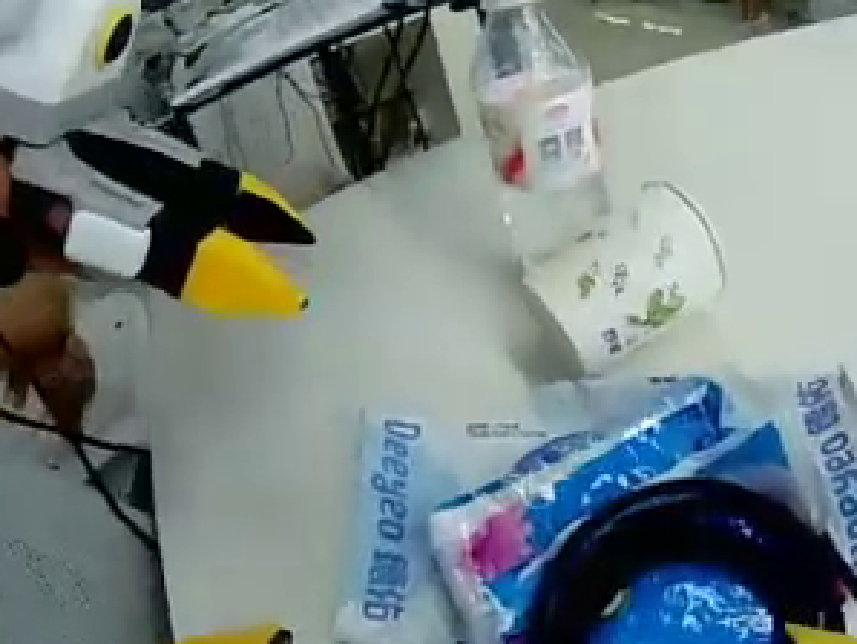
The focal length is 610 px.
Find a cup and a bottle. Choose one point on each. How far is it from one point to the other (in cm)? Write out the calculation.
Cup: at (616, 288), depth ≈ 25.3 cm
Bottle: at (533, 87), depth ≈ 26.1 cm
Offset across the image ≈ 10.3 cm
Depth offset = 26.1 - 25.3 = 0.8 cm
Total distance = √(offset across the image² + depth offset²) = √(10.3² + 0.8²) = 10.3 cm
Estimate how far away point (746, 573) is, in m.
0.18
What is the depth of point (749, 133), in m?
0.44
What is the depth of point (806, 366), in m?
0.26
